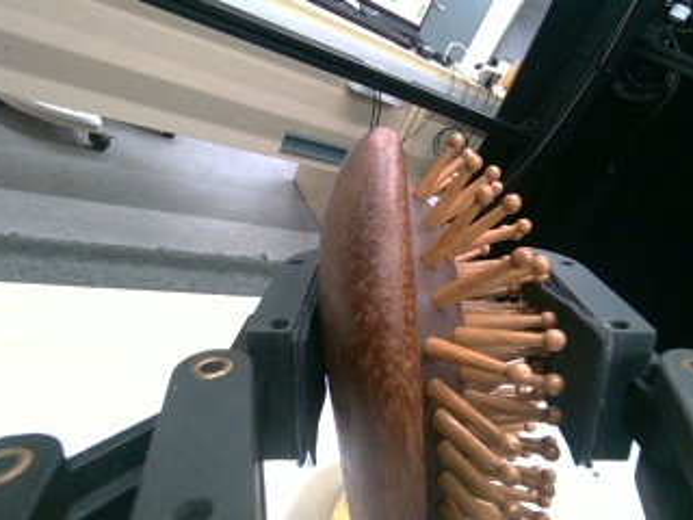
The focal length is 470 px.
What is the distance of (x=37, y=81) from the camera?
3.588 ft

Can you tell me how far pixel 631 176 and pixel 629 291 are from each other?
12.38 inches

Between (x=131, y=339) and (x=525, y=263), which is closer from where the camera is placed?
(x=525, y=263)

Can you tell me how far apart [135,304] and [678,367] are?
0.345 meters

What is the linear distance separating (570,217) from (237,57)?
3.413 ft

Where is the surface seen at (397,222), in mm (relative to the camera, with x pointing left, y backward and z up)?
(-9, -79, 6)

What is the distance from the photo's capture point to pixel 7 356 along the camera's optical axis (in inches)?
10.47

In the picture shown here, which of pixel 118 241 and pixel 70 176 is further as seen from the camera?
pixel 70 176

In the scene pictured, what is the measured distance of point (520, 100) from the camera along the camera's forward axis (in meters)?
1.234

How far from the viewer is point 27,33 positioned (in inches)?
40.53

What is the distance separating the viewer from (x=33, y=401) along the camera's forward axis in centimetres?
24.7

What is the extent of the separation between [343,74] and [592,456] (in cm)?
98.1

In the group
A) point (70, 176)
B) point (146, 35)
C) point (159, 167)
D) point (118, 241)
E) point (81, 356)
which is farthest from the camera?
point (159, 167)

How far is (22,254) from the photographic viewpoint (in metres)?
1.153

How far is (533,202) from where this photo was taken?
1.355 m

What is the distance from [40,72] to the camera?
1.085 m

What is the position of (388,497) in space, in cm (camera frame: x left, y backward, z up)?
(-0.6, -7.1, -3.6)

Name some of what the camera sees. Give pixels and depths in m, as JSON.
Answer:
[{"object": "hairbrush", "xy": [377, 358], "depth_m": 0.071}]
